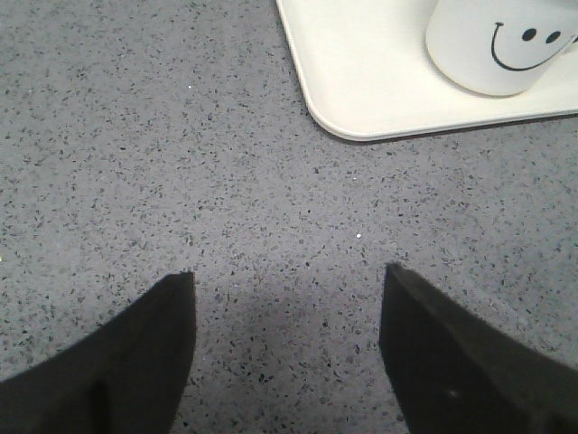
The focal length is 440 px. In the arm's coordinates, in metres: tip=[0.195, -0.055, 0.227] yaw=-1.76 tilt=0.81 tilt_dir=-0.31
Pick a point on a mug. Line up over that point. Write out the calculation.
Mug: at (494, 47)
Spot straight below the gripper: (250, 366)
Error right in the image ≈ 0.136 m
Error up in the image ≈ 0.185 m
Image right, in the arm's axes = (cos(yaw), sin(yaw)) = (cos(-1.76), sin(-1.76)) = (-0.188, -0.982)
Image up, in the arm's axes = (-sin(yaw), cos(yaw)) = (0.982, -0.188)
Move = error right × image right + error up × image up = 0.136 × (-0.188, -0.982) + 0.185 × (0.982, -0.188) = (0.156, -0.168) m
Target = tip + move = (0.195, -0.055) + (0.156, -0.168) = (0.351, -0.223) m
Distance to move = √(0.156² + (-0.168)²) = 0.229 m
Lined up before the move (within 0.02 m)? 0.229 ≥ 0.02, so no
